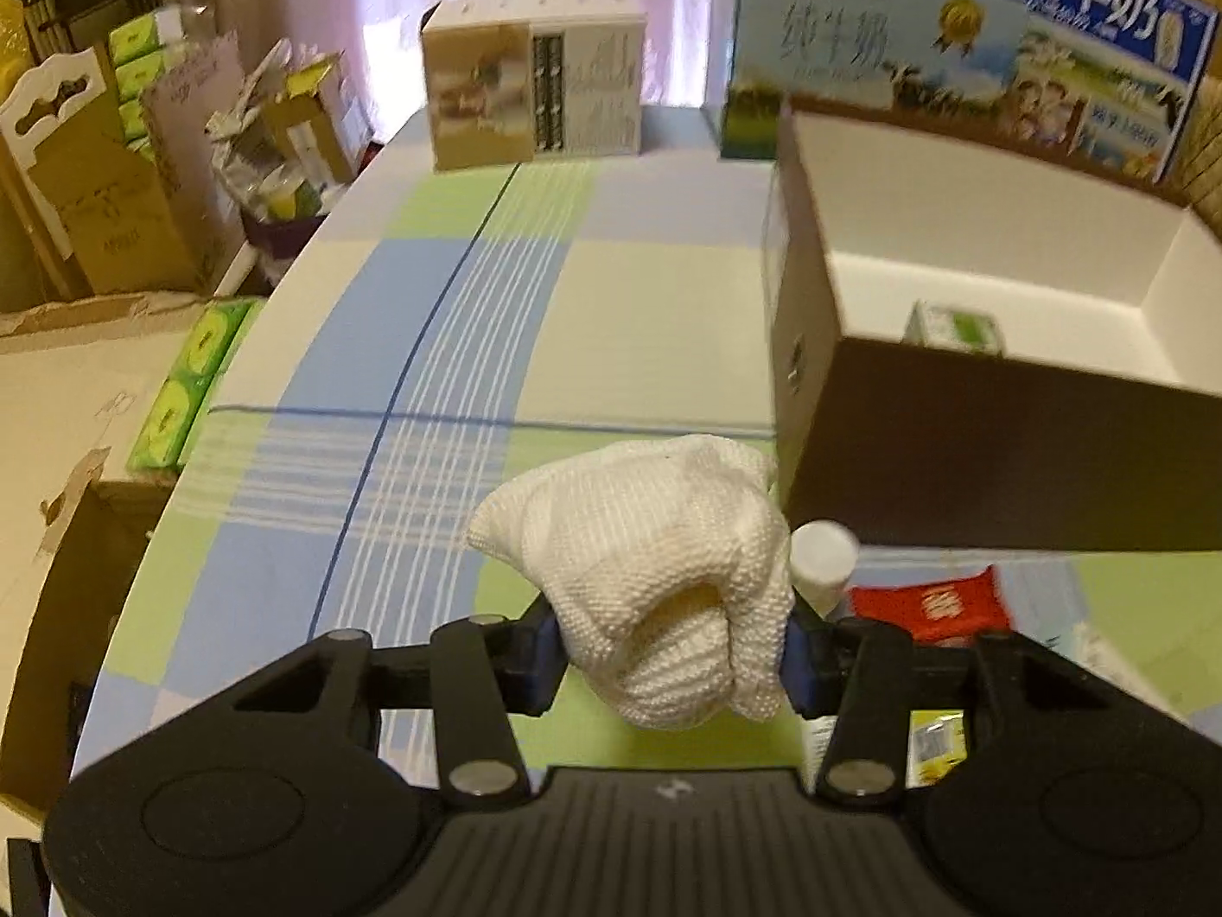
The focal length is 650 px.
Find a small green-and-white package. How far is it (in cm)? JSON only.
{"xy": [954, 324], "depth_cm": 35.6}
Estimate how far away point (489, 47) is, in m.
0.427
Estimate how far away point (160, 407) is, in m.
0.548
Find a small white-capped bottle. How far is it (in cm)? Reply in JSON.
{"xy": [823, 566], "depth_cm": 23.1}
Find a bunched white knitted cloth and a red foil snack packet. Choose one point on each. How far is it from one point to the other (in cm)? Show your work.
Bunched white knitted cloth: at (644, 562), depth ≈ 12.0 cm
Red foil snack packet: at (928, 605), depth ≈ 24.6 cm
Offset in the image plane ≈ 11.9 cm
Depth offset = 24.6 − 12.0 = 12.6 cm
Distance = √(offset in the image plane² + depth offset²) = √(11.9² + 12.6²) = 17.3 cm
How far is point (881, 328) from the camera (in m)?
0.395
